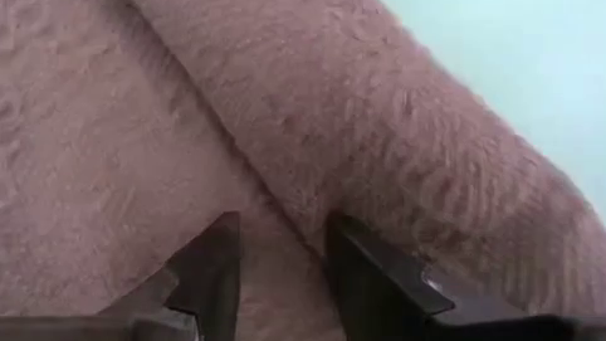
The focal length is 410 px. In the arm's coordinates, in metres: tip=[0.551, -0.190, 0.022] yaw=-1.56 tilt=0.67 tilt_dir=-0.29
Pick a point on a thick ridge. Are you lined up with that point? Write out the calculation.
Thick ridge: pixel (406, 122)
Where the gripper would land, going straight down: (280, 235)
Offset right in the image: about 0.021 m
Offset up in the image: about 0.023 m
Image right, in the arm's axes = (cos(yaw), sin(yaw)) = (cos(-1.56), sin(-1.56)) = (0.011, -1.000)
Image up, in the arm's axes = (-sin(yaw), cos(yaw)) = (1.000, 0.011)
Move = offset right * image right + offset up * image up = 0.021 * (0.011, -1.000) + 0.023 * (1.000, 0.011) = (0.023, -0.021) m
New position = tip + move = (0.551, -0.190) + (0.023, -0.021) = (0.574, -0.211) m
Distance to move = sqrt(0.023^2 + (-0.021)^2) = 0.031 m
Lined up (within 0.02 m)? 0.031 >= 0.02, so no
